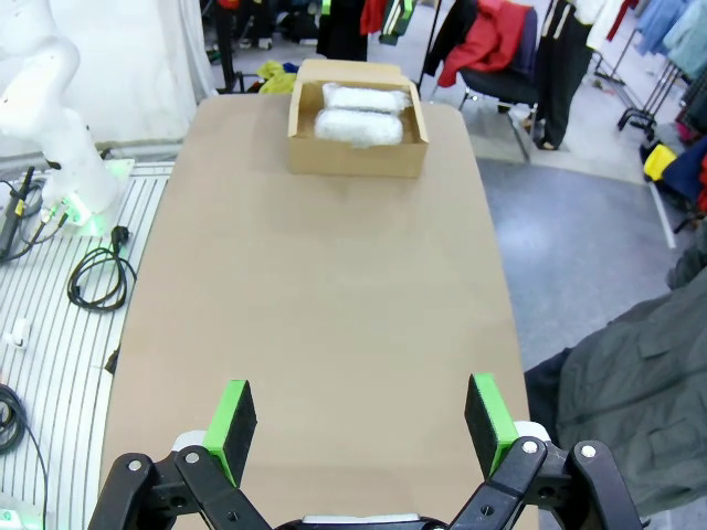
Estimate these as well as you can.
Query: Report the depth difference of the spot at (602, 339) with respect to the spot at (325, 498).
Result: 114 millimetres
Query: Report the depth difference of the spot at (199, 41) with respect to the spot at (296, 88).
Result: 1101 millimetres
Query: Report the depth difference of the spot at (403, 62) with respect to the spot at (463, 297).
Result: 1995 millimetres
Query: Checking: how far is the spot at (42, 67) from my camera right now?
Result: 480 millimetres
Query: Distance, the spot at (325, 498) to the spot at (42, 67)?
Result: 815 millimetres
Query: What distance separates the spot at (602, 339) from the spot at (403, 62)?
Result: 2607 millimetres
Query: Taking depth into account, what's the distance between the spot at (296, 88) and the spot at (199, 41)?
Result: 1596 millimetres
